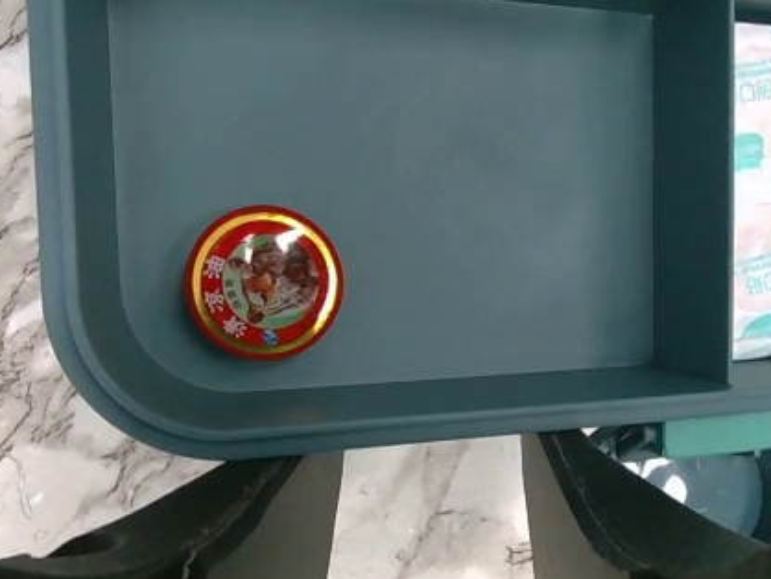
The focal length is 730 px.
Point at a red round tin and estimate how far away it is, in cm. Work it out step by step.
Pixel: (264, 279)
Opposite edges: (187, 282), (342, 282)
Size in the image = 342 − 187 = 155 px
Physical size ≈ 2.6 cm
Depth = focal length × physical size ÷ size in the image = 730 × 2.6 ÷ 155 = 12.2 cm
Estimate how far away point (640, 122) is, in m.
0.151
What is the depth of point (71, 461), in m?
0.209
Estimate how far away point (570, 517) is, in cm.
8.5
